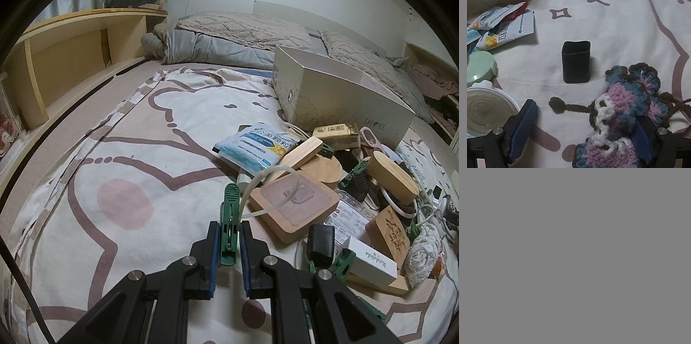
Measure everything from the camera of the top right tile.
I'm curious how long the small black cup near (x=576, y=65) is.
A: 5.7 centimeters
B: 2.3 centimeters
C: 8.8 centimeters
D: 3.6 centimeters
Answer:
D
What gripper opening do I need for the small black cup near (x=576, y=65)?
A: 20.5 centimeters
B: 9.8 centimeters
C: 2.2 centimeters
D: 4.7 centimeters
Answer:
C
Which is the closer of the two, the green round case near (x=478, y=70) or the crocheted butterfly near (x=623, y=114)?
A: the crocheted butterfly
B: the green round case
Answer:
A
